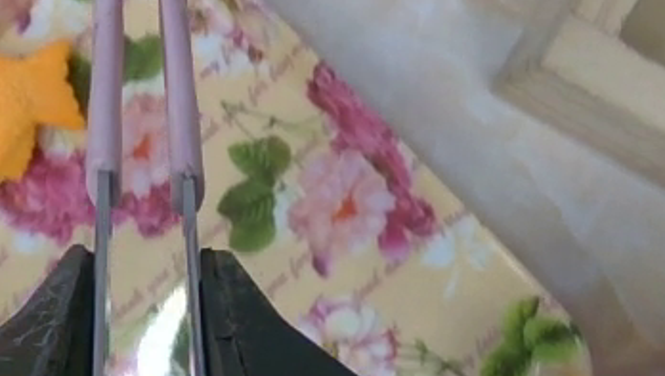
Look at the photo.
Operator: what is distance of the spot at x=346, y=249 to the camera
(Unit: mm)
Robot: about 258 mm
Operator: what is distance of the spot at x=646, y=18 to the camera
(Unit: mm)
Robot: about 265 mm
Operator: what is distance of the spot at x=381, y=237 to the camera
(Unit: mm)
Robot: about 259 mm
